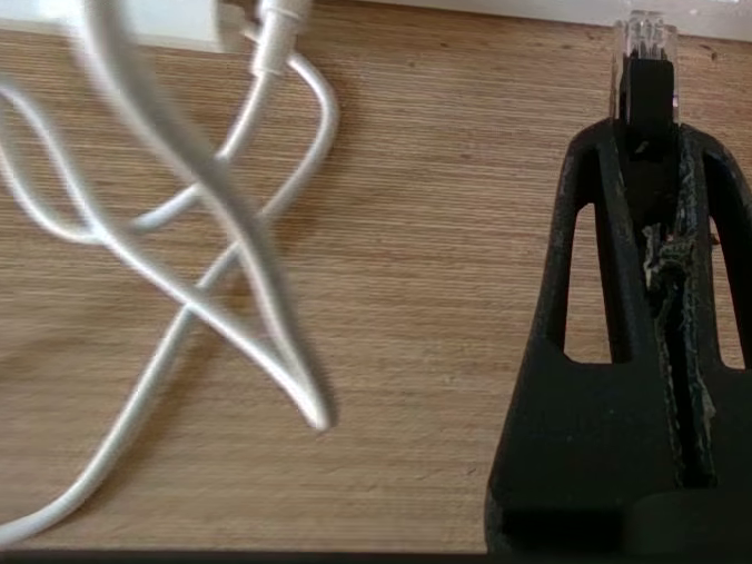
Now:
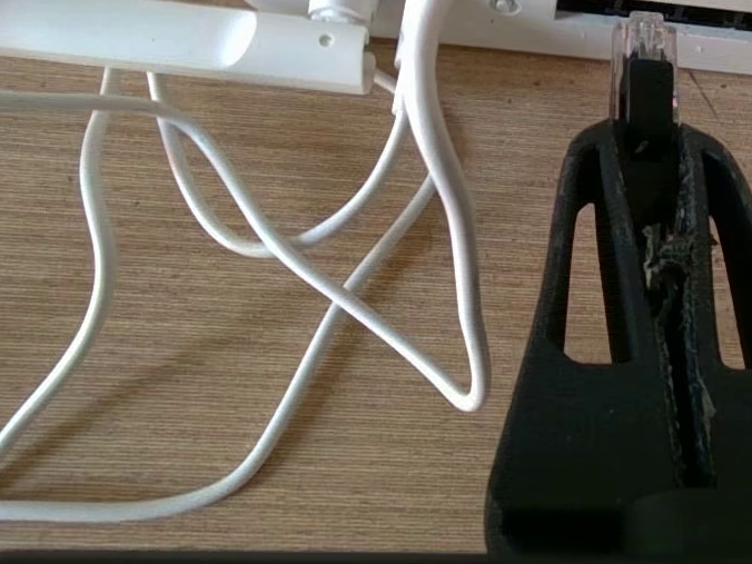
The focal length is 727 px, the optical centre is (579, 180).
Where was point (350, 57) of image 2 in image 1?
[201, 7]
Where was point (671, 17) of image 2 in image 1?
out of view
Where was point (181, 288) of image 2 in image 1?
[13, 281]
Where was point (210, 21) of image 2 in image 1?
out of view
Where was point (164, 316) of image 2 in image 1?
out of view
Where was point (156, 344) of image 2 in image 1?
out of view
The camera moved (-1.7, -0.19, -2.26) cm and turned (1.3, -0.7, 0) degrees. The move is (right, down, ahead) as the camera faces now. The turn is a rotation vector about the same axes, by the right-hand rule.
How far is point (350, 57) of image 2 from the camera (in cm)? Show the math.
In image 1: (201, 7)
Lens distortion: small
With the camera's turn undone = (201, 7) rotated by (-1.3, 0.7, 0) degrees = (214, 25)
Shift in x = 214 - 350 = -136 px
Pixels from centre = 214 - 579 = -365 px
Depth = (focal length * move right - pixels from centre * move ahead) / shift = (727 * (-1.7) - (-365) * (-2.26)) / (-136) = (-1235.9 - 824.9) / (-136) = -2060.8 / (-136) = 15.2 cm
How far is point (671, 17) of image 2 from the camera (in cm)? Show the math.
In image 1: out of view, so can't triangulate
Depth by eye ≈ 17.6 cm
